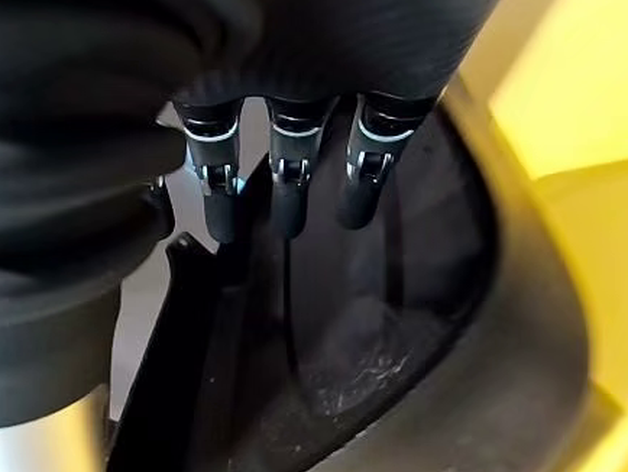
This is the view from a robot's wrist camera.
**Question:** If I'm looking through this camera, how far away is the spot at pixel <602, 194>?
a) 70.4 inches
b) 33.1 inches
c) 7.3 inches
d) 15.6 inches
**Answer:** c)

**Question:** Is the spot at pixel <157, 152> nearer than 2 inches to the camera or not?
a) Yes
b) No
**Answer:** b)

**Question:** What's the depth to the spot at pixel <78, 317>?
a) 5.4 inches
b) 3.7 inches
c) 2.5 inches
**Answer:** c)

**Question:** Estimate the camera's range to the spot at pixel <332, 12>.
a) 3.1 inches
b) 7.0 inches
c) 10.5 inches
d) 4.6 inches
**Answer:** a)

**Question:** Distance of the spot at pixel <332, 12> relative to the spot at pixel <78, 317>?
a) 4.2 inches
b) 2.4 inches
**Answer:** b)

**Question:** Which one's nearer, the spot at pixel <559, 217> or the spot at pixel <67, 281>?
a) the spot at pixel <559, 217>
b) the spot at pixel <67, 281>
**Answer:** b)

**Question:** Based on this photo, what's the distance between the spot at pixel <157, 152> and the spot at pixel <602, 194>?
a) 7.0 inches
b) 12.1 inches
**Answer:** a)

